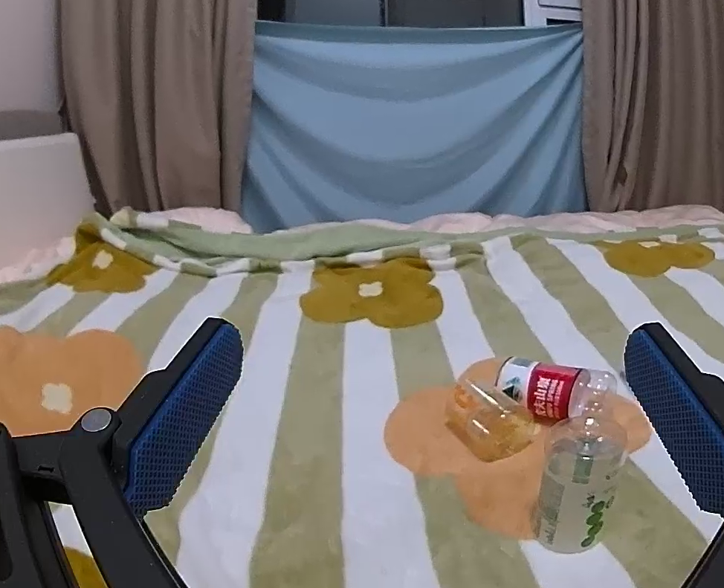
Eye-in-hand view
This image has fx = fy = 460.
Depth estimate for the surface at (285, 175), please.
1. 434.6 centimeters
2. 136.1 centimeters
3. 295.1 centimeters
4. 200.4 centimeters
2
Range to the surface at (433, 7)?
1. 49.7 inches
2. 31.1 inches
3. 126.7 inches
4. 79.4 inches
1
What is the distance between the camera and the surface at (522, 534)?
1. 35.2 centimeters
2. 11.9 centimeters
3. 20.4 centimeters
1
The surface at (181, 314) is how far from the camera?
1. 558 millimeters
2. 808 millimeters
2
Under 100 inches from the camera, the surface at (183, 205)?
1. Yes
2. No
1
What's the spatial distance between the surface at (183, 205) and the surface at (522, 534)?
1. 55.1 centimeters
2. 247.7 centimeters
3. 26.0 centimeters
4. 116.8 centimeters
4
